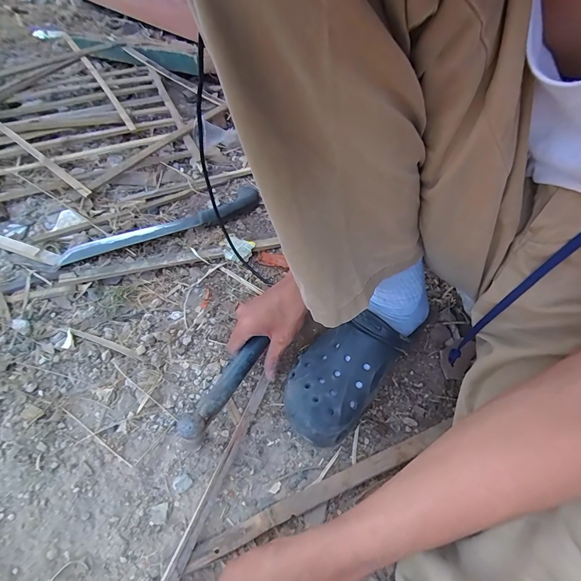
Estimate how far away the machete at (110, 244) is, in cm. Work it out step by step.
Edges: (59, 266), (259, 195)
Real size ≈ 41.5 cm
Apparent size = √((259 − 59)² + (266 − 195)²) = 212 px
Focal length ≈ 320 px
Distance from the camera = focal length × real size / apparent size = 320 × 41.5 / 212 = 62.6 cm
